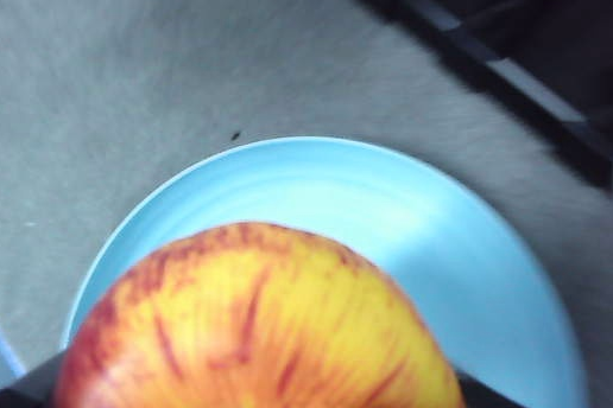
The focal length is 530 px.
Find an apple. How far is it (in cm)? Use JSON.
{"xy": [253, 350], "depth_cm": 7.5}
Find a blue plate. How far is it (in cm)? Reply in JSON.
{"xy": [485, 297], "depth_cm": 21.5}
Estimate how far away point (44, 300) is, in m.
0.263
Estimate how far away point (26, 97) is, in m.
0.292
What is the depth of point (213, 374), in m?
0.076
